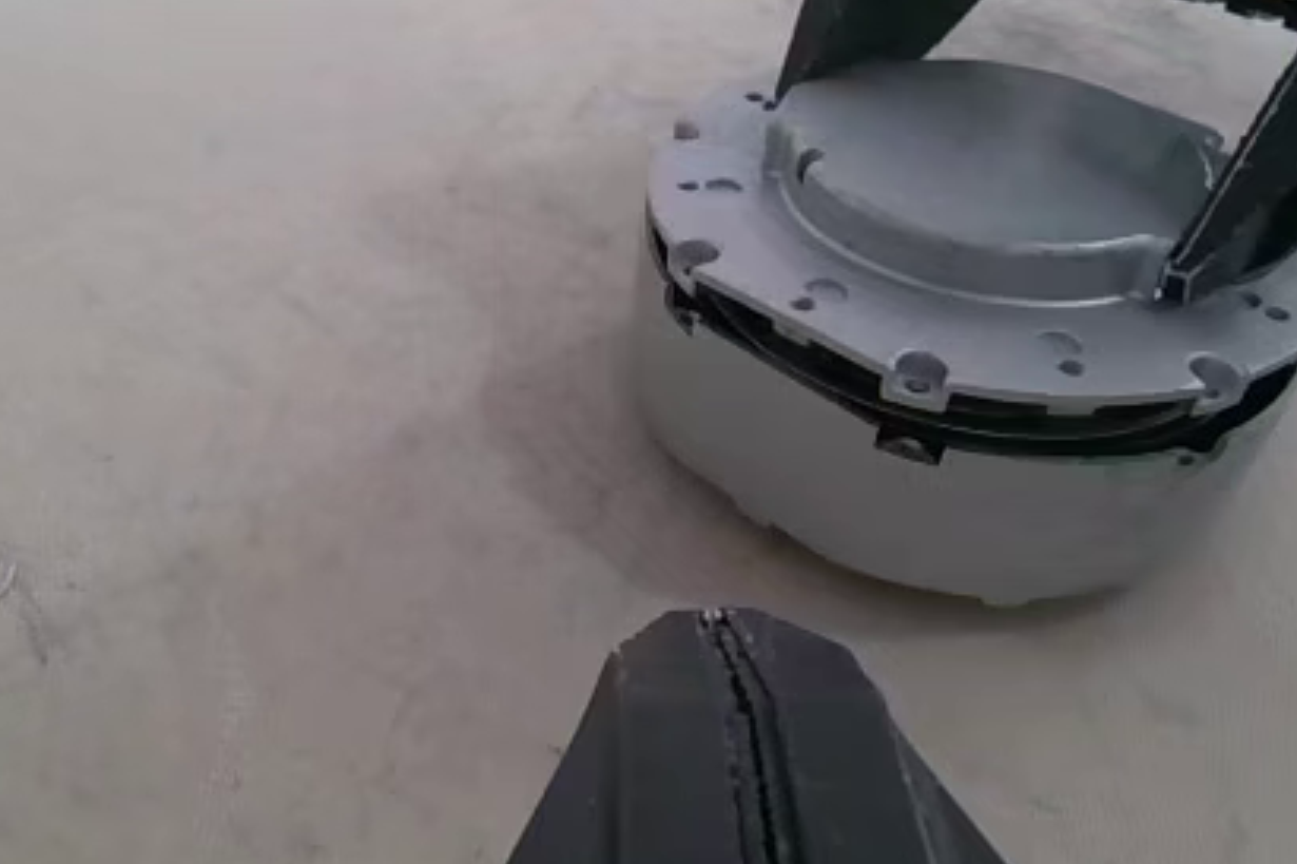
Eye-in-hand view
Query: Quick check: width of the squat silver motor housing @ column 909, row 349?
Result: Approximately 0.083 m
Query: Camera-to-squat silver motor housing @ column 909, row 349 range?
Result: Approximately 0.148 m
